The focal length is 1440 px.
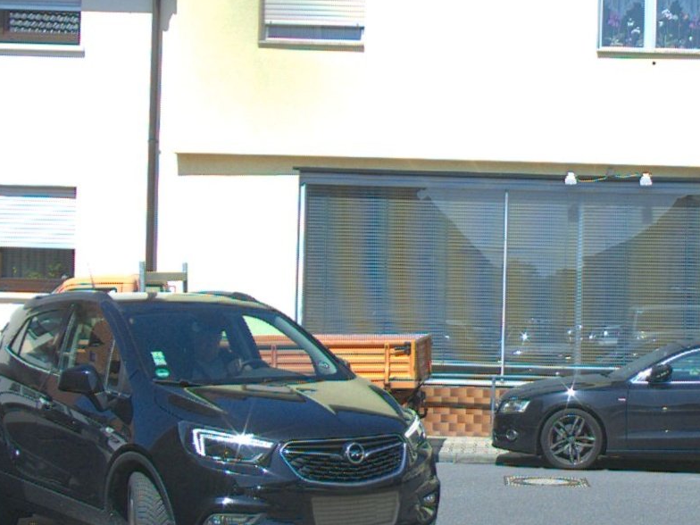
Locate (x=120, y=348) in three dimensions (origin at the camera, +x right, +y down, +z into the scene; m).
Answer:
(-1.38, 0.50, 8.93)

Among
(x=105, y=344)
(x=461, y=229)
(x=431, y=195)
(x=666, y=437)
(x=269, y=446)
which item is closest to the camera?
(x=269, y=446)

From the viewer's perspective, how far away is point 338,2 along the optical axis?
18.5 meters

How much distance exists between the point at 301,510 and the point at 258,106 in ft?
36.4

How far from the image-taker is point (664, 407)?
14.9 m

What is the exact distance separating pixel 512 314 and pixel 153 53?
22.3ft

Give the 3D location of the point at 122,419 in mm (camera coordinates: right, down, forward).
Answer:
(-1290, 860, 8465)

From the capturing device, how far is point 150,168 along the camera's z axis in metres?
18.7

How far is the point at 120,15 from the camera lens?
1881cm

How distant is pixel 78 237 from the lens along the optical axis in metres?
18.8

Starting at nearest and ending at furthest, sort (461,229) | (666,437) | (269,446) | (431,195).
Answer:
(269,446) → (666,437) → (431,195) → (461,229)

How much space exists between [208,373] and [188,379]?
0.15 meters

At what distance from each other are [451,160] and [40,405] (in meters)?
9.62

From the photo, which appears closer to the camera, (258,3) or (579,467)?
(579,467)

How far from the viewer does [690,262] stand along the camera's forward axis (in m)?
18.0

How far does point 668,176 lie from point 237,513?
11287mm

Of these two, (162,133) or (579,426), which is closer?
(579,426)

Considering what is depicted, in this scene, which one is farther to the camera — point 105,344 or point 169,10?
point 169,10

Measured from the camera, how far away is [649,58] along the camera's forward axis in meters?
17.8

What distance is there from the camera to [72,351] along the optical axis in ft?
31.4

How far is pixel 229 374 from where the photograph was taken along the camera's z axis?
972 centimetres

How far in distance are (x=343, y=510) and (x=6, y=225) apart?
1203cm

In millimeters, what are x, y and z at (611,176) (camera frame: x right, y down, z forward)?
(3284, -1038, 17976)
